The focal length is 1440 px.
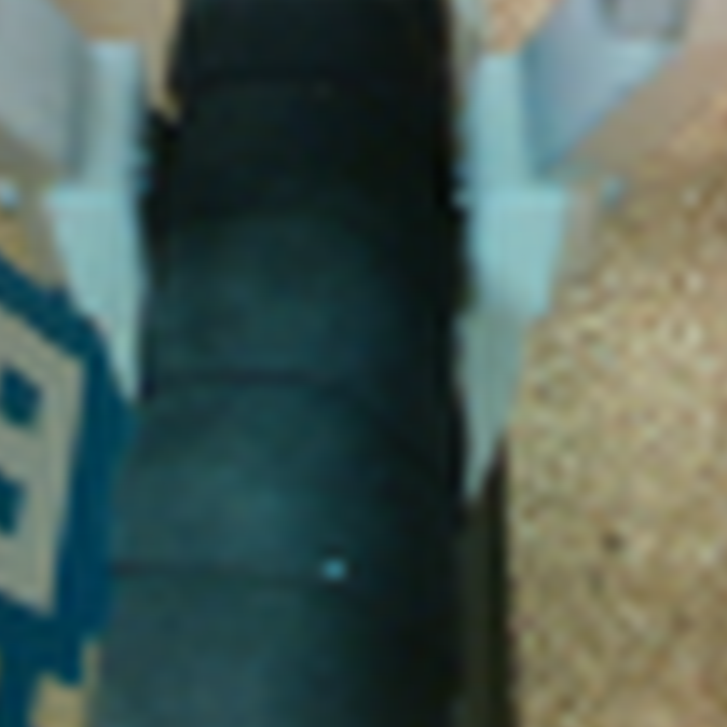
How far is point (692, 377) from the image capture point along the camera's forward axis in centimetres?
26.5

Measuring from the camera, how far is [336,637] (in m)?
0.122

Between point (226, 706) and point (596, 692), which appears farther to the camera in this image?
point (596, 692)

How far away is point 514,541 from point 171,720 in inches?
6.08

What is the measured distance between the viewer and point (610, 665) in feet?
0.814

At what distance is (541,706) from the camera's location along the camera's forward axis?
0.825ft

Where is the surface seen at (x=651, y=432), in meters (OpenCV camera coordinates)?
(0.052, 0.013, 0.263)

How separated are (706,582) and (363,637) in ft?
0.447

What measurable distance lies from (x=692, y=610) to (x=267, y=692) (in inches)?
5.65

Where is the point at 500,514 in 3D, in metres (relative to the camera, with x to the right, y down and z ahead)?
(0.026, 0.029, 0.273)

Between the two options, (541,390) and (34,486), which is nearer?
(34,486)

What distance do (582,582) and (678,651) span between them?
22mm

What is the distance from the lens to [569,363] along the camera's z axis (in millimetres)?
277

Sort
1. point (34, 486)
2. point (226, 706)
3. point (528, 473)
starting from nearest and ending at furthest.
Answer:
1. point (226, 706)
2. point (34, 486)
3. point (528, 473)

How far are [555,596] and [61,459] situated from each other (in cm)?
10.0

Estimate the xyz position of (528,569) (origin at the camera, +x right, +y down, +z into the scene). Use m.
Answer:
(0.030, 0.038, 0.264)

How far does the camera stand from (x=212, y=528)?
0.130 meters

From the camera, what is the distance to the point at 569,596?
25.7 cm

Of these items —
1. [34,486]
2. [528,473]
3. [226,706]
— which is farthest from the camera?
[528,473]

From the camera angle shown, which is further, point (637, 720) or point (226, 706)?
point (637, 720)

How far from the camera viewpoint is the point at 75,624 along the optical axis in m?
0.195

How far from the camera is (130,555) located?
0.132 metres
